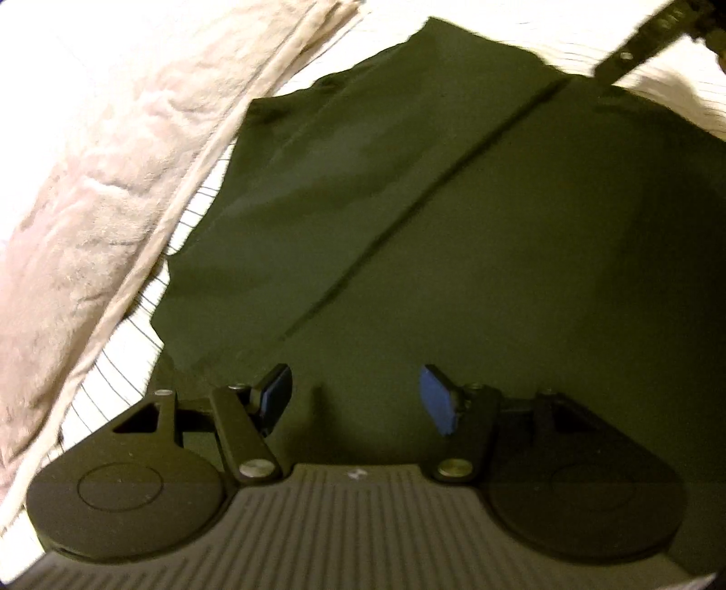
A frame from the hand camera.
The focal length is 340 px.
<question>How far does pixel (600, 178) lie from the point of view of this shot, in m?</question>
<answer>It's about 0.166 metres away.</answer>
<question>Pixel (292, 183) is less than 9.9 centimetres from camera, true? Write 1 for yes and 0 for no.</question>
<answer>0</answer>
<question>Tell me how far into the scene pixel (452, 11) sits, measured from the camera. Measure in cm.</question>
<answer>27.4 centimetres from the camera.</answer>
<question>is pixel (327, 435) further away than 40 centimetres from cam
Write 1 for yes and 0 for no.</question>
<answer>0</answer>
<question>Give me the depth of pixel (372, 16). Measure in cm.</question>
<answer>Around 30.8 centimetres.</answer>
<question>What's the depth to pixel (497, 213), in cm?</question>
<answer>It's 17.9 centimetres away.</answer>
